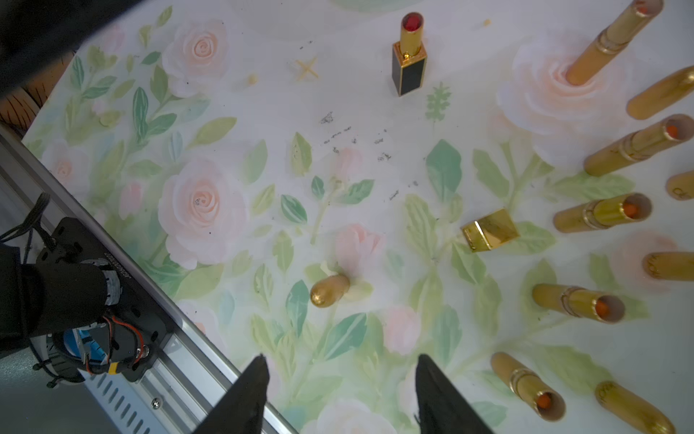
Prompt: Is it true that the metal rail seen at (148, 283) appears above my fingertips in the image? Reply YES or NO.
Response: YES.

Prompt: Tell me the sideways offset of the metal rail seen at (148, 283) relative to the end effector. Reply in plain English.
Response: Just about 21.1 cm to the left.

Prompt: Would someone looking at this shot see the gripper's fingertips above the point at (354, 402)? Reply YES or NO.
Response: YES.

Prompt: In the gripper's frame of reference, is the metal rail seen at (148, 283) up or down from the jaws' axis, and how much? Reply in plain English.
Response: You'd move 8.1 cm down.

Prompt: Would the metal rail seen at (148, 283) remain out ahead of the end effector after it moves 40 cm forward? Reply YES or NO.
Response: NO.

